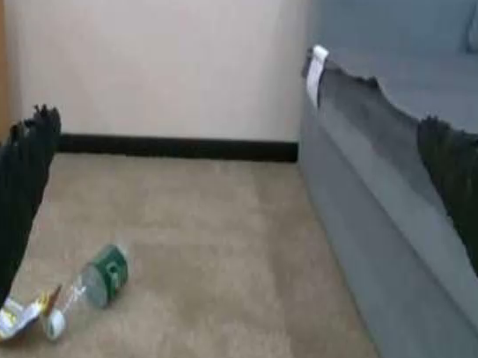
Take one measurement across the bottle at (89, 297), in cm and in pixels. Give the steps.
True size ≈ 6.1 cm
Edge pixels: (72, 284), (103, 308)
Size in pixels = sqrt((103 - 72)^2 + (308 - 284)^2) = 39 px
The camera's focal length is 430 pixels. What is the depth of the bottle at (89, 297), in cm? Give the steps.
Distance from the camera = focal length * true size / size in pixels = 430 * 6.1 / 39 = 67.3 cm
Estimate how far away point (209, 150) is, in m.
1.30
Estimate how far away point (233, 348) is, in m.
0.67
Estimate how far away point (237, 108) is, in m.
1.28
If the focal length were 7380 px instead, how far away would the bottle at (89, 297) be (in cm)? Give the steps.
Distance from the camera = focal length * true size / size in pixels = 7380 * 6.1 / 39 = 1154.3 cm
